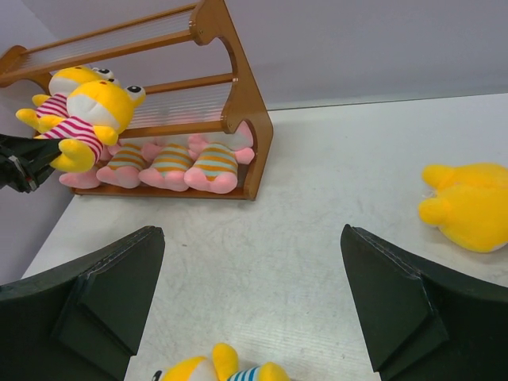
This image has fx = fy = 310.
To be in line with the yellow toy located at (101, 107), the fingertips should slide 0.240 m left.
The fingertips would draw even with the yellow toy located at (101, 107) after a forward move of 0.341 m.
